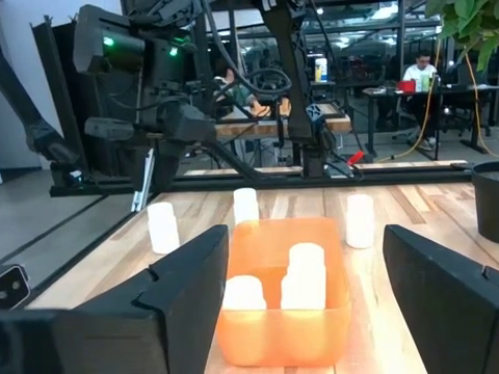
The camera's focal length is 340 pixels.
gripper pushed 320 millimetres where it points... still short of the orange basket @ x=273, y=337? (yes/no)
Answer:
No.
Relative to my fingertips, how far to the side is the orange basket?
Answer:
17 millimetres left.
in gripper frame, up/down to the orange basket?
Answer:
163 millimetres down.
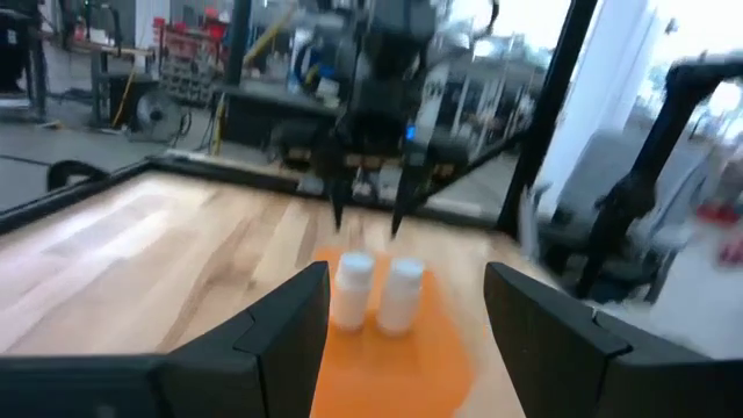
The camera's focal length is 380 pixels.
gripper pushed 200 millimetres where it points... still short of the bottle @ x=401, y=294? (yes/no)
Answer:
Yes.
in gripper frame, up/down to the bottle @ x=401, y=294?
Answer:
160 millimetres down.
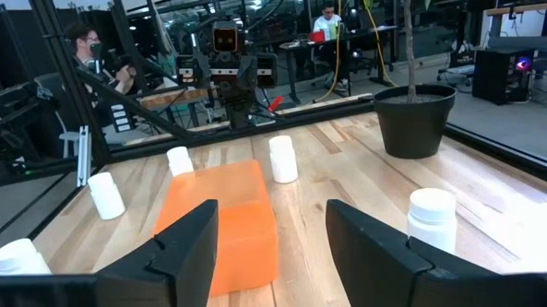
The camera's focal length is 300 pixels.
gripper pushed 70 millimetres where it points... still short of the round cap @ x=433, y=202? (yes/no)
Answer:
Yes.
